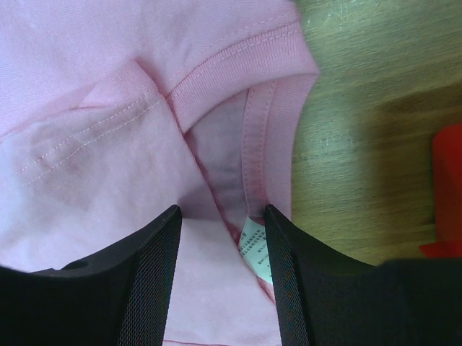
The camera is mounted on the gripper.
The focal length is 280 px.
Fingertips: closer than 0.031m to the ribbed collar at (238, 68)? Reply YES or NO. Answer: NO.
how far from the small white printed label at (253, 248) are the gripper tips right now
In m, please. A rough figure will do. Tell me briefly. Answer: About 0.03m from the small white printed label at (253, 248).
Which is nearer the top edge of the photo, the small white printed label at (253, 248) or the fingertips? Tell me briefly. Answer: The fingertips are nearer the top of the photo than the small white printed label at (253, 248).
